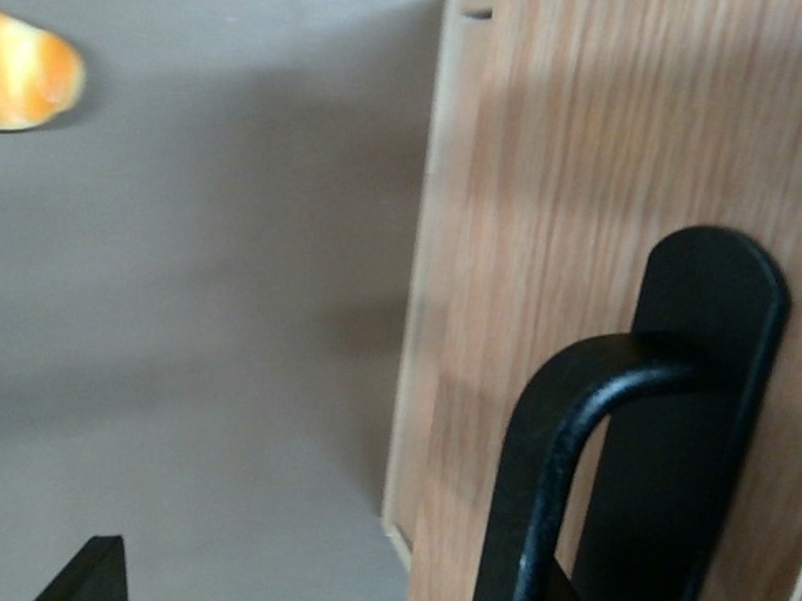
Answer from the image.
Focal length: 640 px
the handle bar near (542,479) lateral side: right
